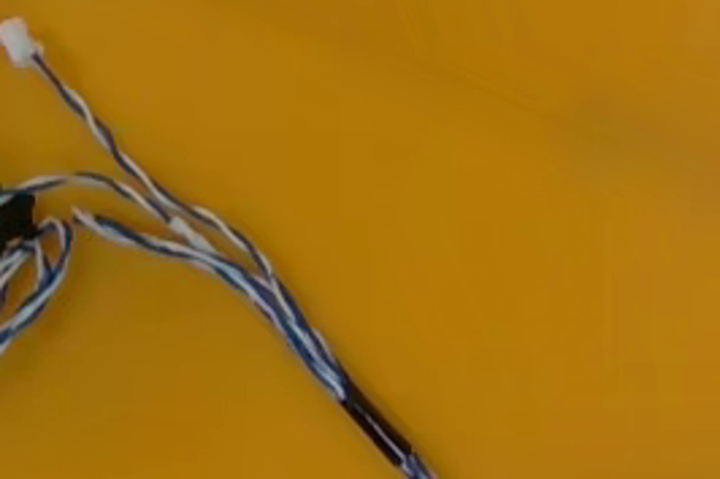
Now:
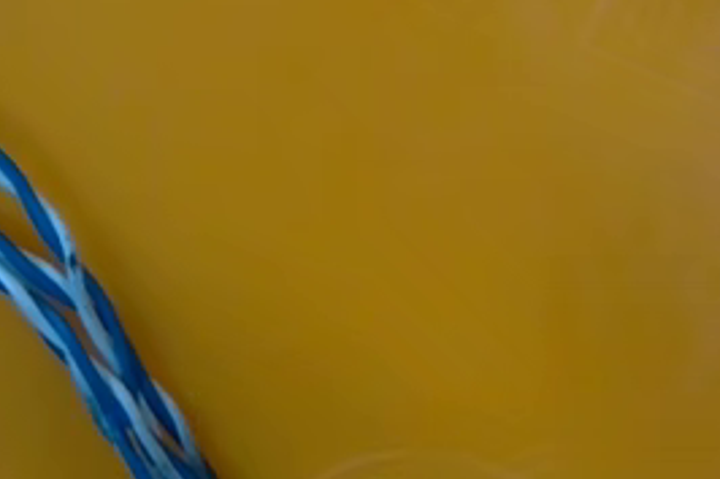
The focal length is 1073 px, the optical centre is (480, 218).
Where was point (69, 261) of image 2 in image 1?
[270, 275]
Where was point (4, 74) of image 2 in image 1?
[236, 200]
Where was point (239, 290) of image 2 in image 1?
[343, 281]
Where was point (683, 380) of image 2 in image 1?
[548, 301]
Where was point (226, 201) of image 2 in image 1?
[334, 243]
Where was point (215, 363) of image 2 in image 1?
[336, 315]
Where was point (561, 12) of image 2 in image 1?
[468, 145]
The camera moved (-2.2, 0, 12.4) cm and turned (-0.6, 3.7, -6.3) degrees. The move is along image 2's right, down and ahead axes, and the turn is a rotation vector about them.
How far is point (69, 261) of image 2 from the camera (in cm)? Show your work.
Same point in image 1: (270, 275)
Lens distortion: small
Without the rotation = (270, 275) rotated by (0.6, -3.7, 6.3) degrees = (193, 237)
Parallax in x = 193 − 69 = 124 px
Pixels from centre = 193 − 480 = -287 px
Depth = (focal length × move right − pixels from centre × move ahead) / parallax = (1073 × (-2.2) − (-287) × 12.4) / 124 = (-2360.6 − (-3558.8)) / 124 = 1198.2 / 124 = 9.7 cm
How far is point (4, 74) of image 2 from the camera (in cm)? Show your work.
Same point in image 1: (236, 200)
Lens distortion: small
Without the rotation = (236, 200) rotated by (0.6, -3.7, 6.3) degrees = (166, 157)
Parallax in x = 166 − 4 = 162 px
Pixels from centre = 166 − 480 = -314 px
Depth = (focal length × move right − pixels from centre × move ahead) / parallax = (1073 × (-2.2) − (-314) × 12.4) / 162 = (-2360.6 − (-3893.6)) / 162 = 1533 / 162 = 9.5 cm
